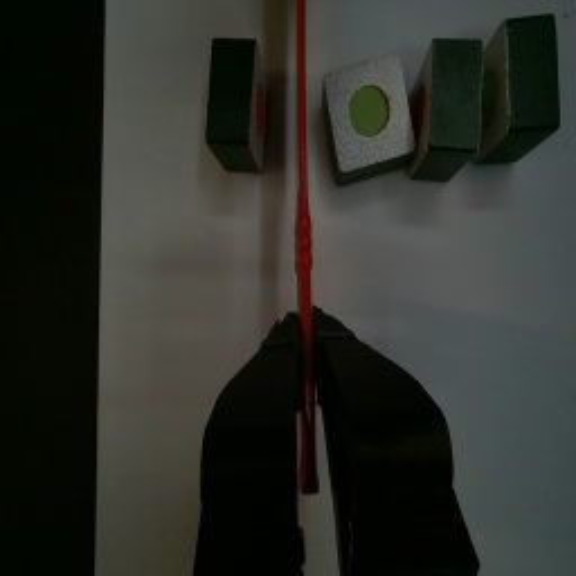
* **depth of the spot at (509, 410):** 179 mm
* **the spot at (75, 250) camera depth:** 204 mm
* **the spot at (199, 199) depth (from camera):** 199 mm
* **the spot at (237, 295) camera range:** 195 mm
* **lens-to-spot at (514, 394) distance:** 180 mm
* **measured depth of the spot at (3, 194):** 208 mm
